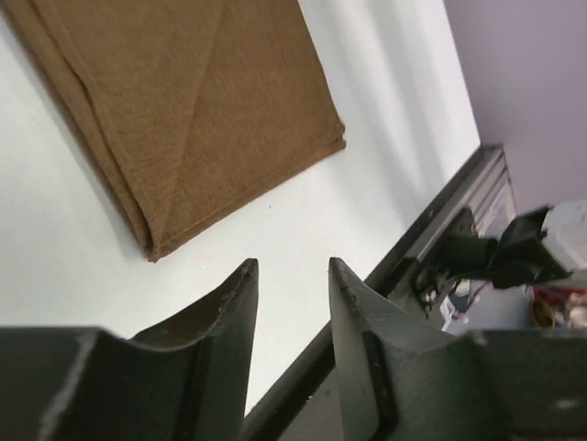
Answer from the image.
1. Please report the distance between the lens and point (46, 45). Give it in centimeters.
20.4 cm
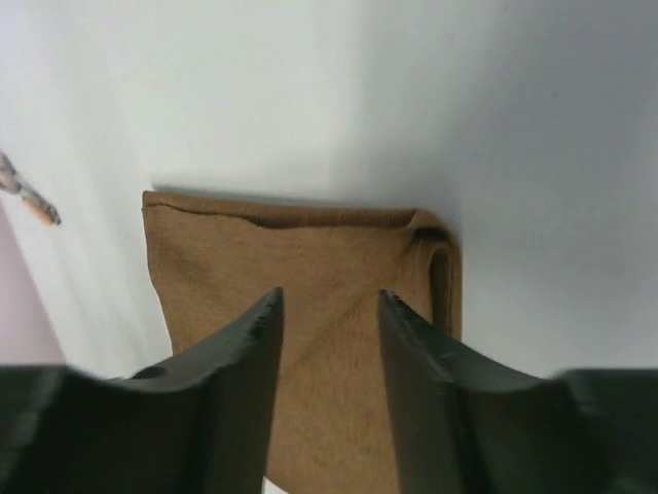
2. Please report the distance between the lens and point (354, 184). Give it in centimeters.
20.2 cm
